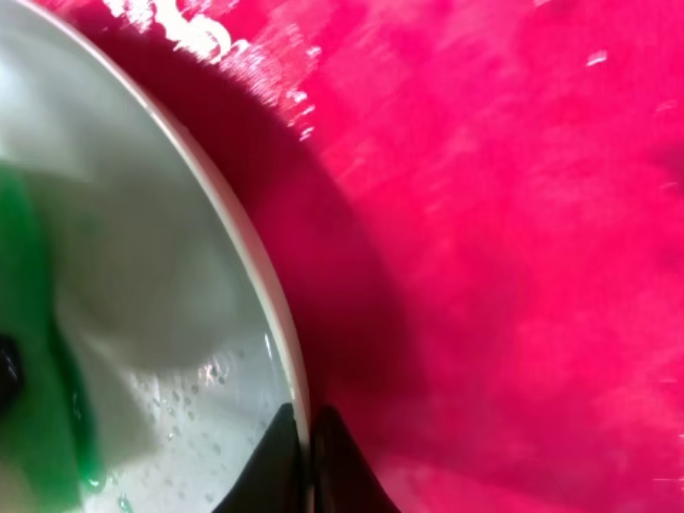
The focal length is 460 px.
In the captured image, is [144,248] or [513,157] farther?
[144,248]

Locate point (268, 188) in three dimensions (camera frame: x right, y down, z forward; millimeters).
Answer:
(-15, -14, 92)

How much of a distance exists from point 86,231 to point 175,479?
6.4cm

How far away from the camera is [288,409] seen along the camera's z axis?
0.285ft

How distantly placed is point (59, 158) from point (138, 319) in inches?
1.62

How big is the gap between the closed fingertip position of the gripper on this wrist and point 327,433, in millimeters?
19

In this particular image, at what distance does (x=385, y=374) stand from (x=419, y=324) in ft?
0.04

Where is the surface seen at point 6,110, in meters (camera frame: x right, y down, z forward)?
(-0.079, -0.034, 0.102)

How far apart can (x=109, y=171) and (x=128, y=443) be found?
68 mm

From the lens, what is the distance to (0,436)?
10.3 centimetres

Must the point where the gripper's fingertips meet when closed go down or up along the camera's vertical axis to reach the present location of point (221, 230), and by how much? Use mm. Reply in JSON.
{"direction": "up", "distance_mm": 40}

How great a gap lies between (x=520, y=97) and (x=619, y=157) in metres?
0.02

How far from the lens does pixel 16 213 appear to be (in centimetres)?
10.2

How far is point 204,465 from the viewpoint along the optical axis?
0.11 m

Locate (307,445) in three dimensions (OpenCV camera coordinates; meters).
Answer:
(-0.007, 0.035, 0.085)

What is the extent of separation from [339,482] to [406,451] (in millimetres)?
39

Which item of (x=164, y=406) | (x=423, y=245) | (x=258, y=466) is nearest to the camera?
(x=258, y=466)

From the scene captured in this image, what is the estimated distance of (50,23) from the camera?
9.2cm

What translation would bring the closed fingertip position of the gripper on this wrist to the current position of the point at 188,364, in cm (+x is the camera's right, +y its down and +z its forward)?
(-2.7, -1.0, 0.7)

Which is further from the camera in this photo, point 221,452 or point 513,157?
point 221,452

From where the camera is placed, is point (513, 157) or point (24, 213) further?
point (24, 213)

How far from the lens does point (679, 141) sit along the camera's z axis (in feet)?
0.23

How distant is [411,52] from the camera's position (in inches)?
3.10

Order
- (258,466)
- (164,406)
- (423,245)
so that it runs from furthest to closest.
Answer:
(164,406)
(423,245)
(258,466)

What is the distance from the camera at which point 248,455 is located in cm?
10.3

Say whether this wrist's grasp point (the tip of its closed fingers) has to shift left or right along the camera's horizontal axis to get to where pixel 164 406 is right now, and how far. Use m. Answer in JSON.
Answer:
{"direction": "left", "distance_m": 0.035}

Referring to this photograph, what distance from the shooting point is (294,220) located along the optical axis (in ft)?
0.30
